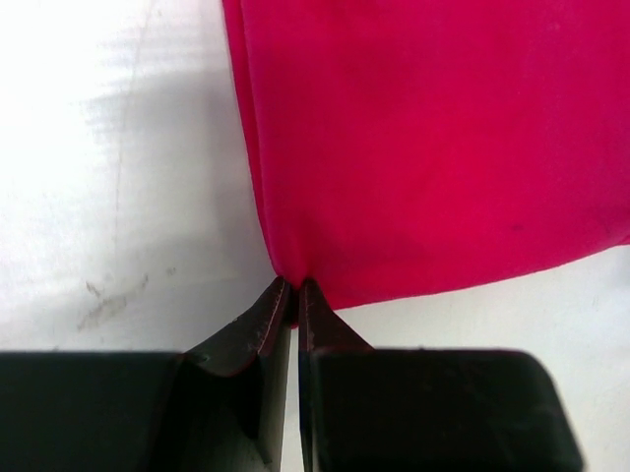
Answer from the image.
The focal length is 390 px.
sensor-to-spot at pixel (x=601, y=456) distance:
27 cm
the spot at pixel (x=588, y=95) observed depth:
17 cm
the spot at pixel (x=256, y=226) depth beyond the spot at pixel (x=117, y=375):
11 cm
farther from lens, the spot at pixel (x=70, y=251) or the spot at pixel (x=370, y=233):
the spot at pixel (x=370, y=233)
